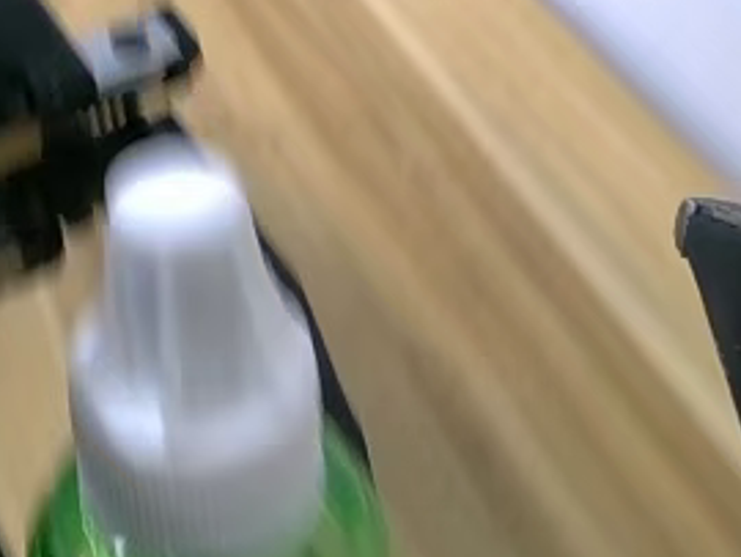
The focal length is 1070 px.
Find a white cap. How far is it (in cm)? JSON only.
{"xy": [198, 399], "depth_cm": 9.9}
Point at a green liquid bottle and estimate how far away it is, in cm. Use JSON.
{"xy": [209, 550], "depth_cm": 10.8}
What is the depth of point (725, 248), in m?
0.095
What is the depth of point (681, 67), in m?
0.322
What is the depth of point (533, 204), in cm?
30.4
